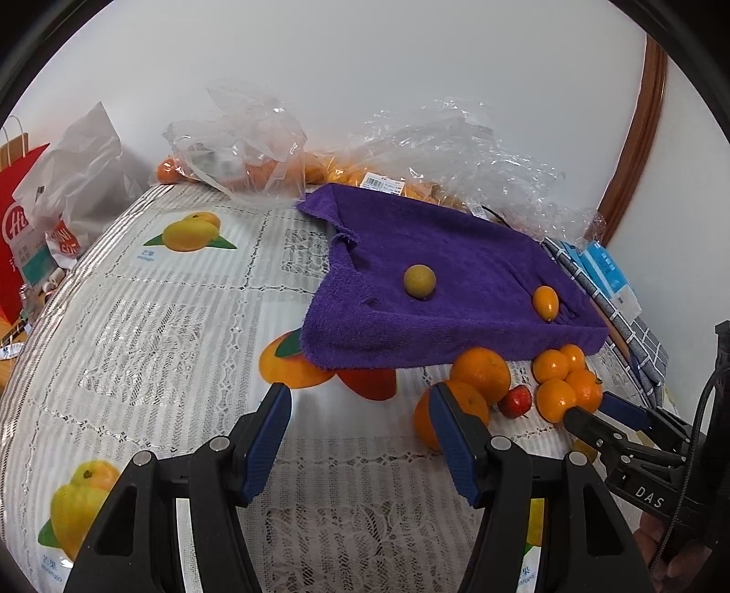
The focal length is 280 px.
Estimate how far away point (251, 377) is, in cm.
14.4
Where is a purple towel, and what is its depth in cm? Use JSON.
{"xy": [361, 322], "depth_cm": 14.4}
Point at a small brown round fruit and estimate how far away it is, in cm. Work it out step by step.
Pixel: (419, 278)
Opposite edges: (403, 278), (435, 284)
Size in the image = √((435 − 403)² + (284 − 278)²) = 33 px
Actual size ≈ 2.6 cm
Depth = focal length × actual size ÷ size in the image = 280 × 2.6 ÷ 33 = 22.1 cm
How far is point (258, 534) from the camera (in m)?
0.09
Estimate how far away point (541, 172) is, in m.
0.38
